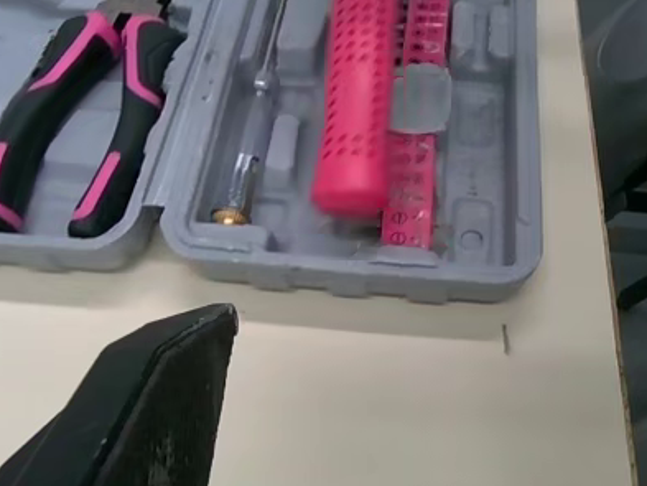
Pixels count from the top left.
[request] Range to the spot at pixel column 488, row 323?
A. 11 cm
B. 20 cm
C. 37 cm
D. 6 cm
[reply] B
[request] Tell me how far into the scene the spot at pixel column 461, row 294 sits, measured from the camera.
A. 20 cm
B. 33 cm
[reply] A
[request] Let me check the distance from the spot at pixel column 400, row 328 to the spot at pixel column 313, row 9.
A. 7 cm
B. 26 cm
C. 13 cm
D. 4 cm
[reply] C
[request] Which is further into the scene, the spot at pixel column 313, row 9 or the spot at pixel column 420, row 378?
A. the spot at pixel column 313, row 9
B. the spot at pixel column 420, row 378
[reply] A
